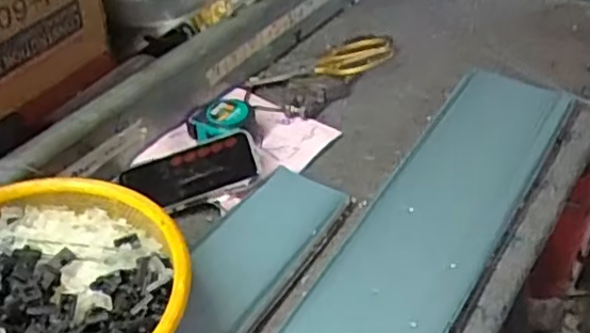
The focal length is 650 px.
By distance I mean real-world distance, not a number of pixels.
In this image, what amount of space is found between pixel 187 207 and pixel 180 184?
0.090 ft

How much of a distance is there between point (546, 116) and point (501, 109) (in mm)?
55

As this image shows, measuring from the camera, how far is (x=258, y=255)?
60.4 centimetres

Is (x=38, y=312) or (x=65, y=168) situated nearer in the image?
(x=38, y=312)

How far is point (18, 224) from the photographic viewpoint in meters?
0.559

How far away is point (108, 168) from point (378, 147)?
296mm

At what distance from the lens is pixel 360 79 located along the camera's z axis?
2.673ft

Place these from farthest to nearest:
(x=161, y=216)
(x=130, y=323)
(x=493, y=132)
(x=493, y=132)
(x=161, y=216)
(x=130, y=323)

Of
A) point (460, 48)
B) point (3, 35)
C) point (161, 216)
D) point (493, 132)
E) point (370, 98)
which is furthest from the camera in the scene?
point (460, 48)

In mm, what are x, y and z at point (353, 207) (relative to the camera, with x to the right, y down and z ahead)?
(60, 42, 674)

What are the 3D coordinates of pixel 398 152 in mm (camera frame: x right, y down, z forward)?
(118, -16, 737)

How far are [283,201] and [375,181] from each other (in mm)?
110

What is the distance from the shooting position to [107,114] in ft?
2.252

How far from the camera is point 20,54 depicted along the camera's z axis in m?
0.678

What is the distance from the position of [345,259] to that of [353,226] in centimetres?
5.2

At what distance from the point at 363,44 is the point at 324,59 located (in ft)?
0.180

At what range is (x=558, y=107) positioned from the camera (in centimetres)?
76.0

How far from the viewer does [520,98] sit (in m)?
0.762

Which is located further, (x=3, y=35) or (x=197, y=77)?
(x=197, y=77)

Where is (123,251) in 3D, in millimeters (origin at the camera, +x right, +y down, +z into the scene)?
(-139, 69, 536)

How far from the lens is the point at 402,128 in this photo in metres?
0.763

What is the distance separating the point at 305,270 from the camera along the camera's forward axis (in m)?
0.613

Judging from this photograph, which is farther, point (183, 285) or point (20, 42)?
point (20, 42)
